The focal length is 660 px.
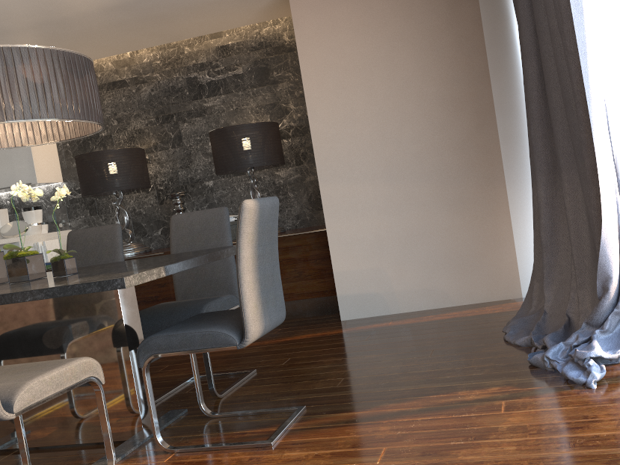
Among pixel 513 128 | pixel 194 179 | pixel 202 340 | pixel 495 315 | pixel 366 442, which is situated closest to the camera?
pixel 366 442

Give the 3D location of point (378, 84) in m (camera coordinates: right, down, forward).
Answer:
(0.49, -1.06, 4.70)

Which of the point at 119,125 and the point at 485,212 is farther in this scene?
the point at 119,125

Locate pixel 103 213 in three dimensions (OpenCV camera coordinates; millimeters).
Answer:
(-1980, -186, 6593)

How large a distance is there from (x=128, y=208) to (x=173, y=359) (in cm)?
233

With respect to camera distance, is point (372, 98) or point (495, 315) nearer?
point (495, 315)

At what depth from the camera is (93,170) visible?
5856 mm

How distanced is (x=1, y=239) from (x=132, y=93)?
1.74 metres

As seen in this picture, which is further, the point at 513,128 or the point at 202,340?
the point at 513,128

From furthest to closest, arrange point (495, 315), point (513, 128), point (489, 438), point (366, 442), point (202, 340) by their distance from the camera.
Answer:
point (513, 128) > point (495, 315) > point (202, 340) > point (366, 442) > point (489, 438)

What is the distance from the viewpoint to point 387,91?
4.69 m

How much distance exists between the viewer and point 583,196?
10.1ft

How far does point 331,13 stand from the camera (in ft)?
15.5

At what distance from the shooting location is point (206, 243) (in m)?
3.82

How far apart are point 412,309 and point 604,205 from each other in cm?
231

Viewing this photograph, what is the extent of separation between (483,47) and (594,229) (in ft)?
6.95

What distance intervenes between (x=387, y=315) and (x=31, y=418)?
8.21ft

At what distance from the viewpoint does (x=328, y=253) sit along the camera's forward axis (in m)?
5.18

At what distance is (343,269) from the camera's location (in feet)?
16.0

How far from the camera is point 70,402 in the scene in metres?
3.05

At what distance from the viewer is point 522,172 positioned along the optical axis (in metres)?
4.52

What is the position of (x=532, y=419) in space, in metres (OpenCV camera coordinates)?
(0.82, 0.69, 2.36)

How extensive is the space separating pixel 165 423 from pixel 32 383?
0.98 metres
